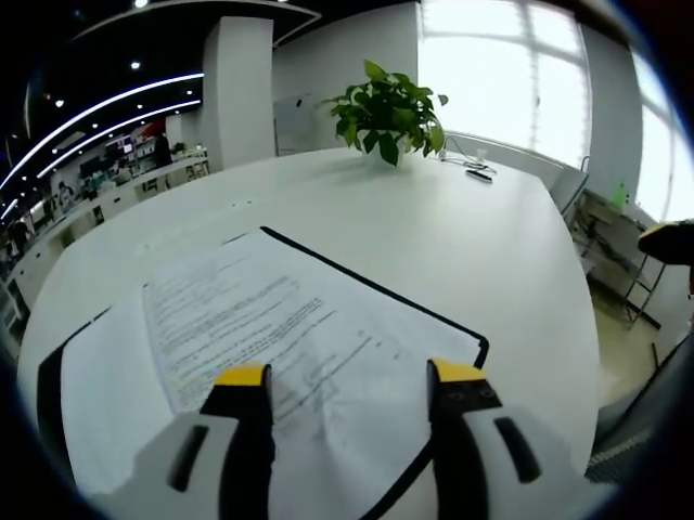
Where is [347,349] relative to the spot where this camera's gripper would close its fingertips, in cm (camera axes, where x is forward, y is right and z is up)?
(2.5, -0.5, 0.0)

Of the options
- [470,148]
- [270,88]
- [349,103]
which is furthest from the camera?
[270,88]

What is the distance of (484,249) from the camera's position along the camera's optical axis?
270 millimetres

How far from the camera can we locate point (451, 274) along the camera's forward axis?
22.6 centimetres

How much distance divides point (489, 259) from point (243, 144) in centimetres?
279.6

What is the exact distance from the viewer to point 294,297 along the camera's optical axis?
18.2 cm

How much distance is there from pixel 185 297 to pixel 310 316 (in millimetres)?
128

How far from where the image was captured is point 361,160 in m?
0.828

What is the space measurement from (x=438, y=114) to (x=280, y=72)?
9.147 ft

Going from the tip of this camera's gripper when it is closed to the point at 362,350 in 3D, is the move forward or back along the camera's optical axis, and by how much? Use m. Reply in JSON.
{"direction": "forward", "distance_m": 0.024}

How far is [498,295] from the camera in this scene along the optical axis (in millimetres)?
196

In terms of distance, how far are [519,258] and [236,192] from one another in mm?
599

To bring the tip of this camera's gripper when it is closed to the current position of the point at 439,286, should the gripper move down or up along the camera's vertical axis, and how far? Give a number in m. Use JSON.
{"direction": "up", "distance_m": 0.032}

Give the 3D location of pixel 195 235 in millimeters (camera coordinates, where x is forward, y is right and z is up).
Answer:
(310, -250, 39)

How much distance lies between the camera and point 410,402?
10.6cm

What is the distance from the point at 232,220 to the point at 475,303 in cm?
37.6

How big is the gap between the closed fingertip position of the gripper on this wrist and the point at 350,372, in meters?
0.014

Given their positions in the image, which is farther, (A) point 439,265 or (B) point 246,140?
(B) point 246,140

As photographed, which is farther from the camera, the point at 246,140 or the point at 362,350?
the point at 246,140

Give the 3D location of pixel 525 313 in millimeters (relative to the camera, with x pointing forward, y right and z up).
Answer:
(171, 174, -53)

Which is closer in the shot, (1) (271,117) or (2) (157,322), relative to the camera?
(2) (157,322)

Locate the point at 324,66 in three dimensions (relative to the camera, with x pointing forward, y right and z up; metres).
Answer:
(2.250, -0.333, 2.613)

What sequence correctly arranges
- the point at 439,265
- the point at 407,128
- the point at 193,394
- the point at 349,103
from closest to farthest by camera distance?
1. the point at 193,394
2. the point at 439,265
3. the point at 407,128
4. the point at 349,103

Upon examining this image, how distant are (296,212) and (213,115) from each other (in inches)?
104.26

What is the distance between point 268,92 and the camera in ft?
6.941

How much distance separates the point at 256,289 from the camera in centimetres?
19.0

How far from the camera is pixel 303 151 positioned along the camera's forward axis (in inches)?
118.57
